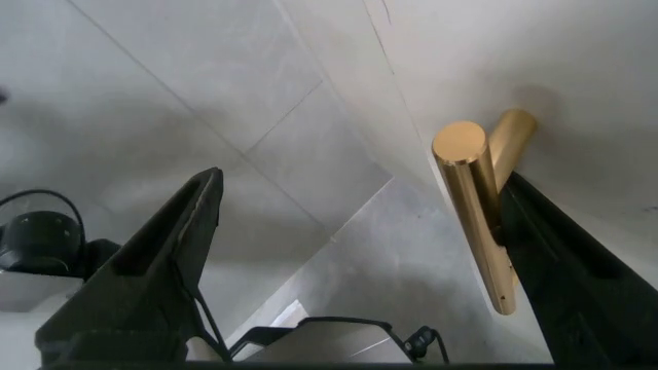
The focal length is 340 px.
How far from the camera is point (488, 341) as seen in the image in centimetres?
64.8

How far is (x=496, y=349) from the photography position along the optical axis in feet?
2.093
